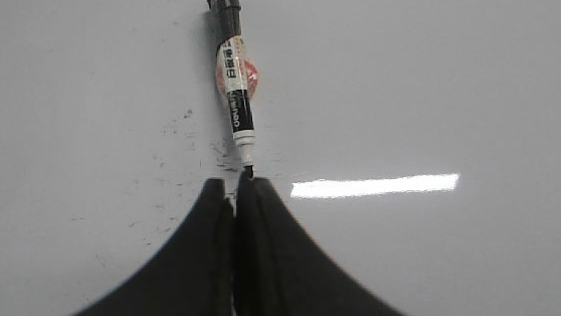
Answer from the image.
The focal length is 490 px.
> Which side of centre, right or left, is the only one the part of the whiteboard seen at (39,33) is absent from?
right
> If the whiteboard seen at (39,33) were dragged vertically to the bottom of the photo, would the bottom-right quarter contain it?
no
